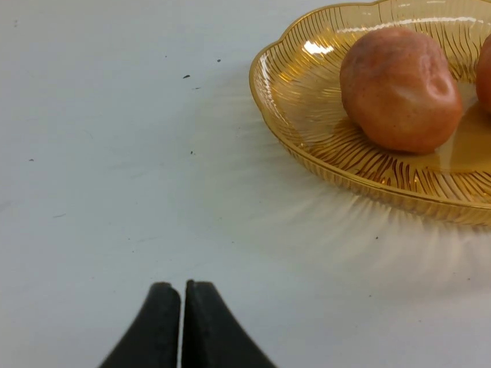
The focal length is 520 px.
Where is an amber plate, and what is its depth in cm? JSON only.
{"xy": [464, 185], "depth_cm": 30.4}
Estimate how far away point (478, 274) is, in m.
0.268
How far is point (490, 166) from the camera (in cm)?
31.1
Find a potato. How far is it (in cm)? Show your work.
Pixel: (401, 97)
Edges: (375, 30), (421, 153)
Span in the image = sqrt((421 - 375)^2 + (153 - 30)^2) = 131 px
Physical span: about 8.0 cm
Distance = focal length * physical span / span in the image = 520 * 8.0 / 131 = 31.8 cm
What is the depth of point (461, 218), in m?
0.270
